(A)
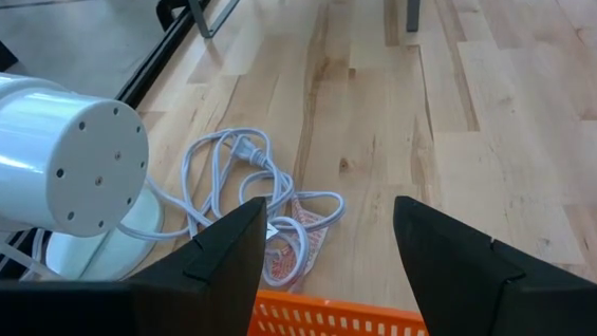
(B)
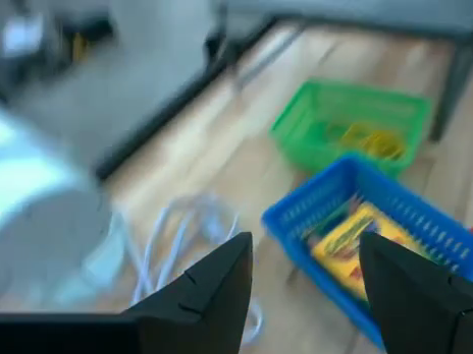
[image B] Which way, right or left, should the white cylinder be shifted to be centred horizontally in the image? Right
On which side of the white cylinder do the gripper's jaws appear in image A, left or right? Right
